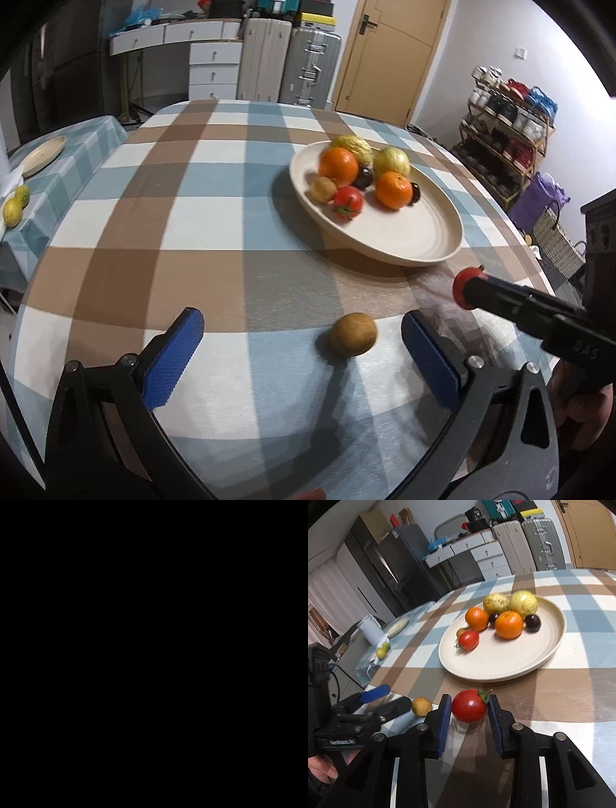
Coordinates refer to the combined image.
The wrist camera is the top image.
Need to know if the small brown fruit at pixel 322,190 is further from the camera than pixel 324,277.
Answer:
Yes
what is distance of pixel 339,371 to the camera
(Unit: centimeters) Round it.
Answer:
13 cm from the camera.
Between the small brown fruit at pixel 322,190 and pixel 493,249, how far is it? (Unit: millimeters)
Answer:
About 263 mm, straight-line.
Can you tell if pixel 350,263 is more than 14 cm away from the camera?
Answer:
Yes
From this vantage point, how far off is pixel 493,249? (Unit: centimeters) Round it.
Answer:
26 cm from the camera.
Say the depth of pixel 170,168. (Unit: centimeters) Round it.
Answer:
I'd estimate 23 cm.
